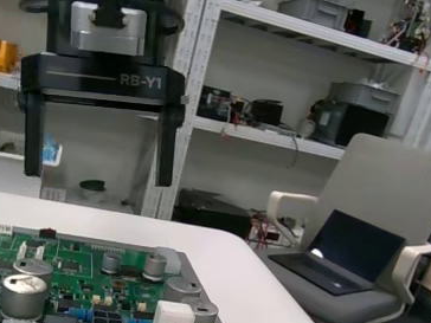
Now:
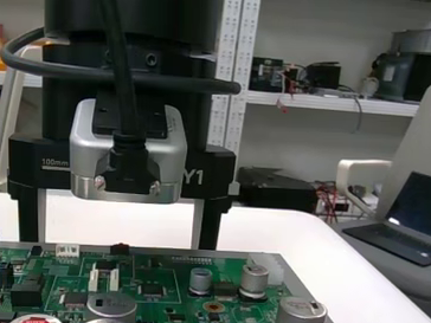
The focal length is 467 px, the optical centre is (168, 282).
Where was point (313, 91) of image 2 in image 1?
[255, 125]
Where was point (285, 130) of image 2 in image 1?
[228, 158]
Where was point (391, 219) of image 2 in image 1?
[313, 250]
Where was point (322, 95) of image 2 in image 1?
[264, 129]
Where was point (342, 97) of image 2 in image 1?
[281, 134]
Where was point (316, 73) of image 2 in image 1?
[260, 109]
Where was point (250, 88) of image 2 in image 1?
[198, 113]
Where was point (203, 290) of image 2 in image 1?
[111, 270]
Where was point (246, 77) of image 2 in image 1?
[195, 103]
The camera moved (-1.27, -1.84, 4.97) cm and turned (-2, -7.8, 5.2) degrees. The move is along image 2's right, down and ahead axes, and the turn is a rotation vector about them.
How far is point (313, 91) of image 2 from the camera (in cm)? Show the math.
In image 1: (255, 125)
Lens distortion: small
Without the rotation = (255, 125) rotated by (2, 7.8, -5.2) degrees = (308, 90)
Disparity in x = 308 − 313 = -5 px, too small to triangulate
Depth by eye ≈ 250.9 cm
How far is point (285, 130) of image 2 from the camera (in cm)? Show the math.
In image 1: (228, 158)
Lens distortion: small
Without the rotation = (228, 158) rotated by (2, 7.8, -5.2) degrees = (282, 129)
Disparity in x = 282 − 285 = -3 px, too small to triangulate
Depth by eye ≈ 277.0 cm
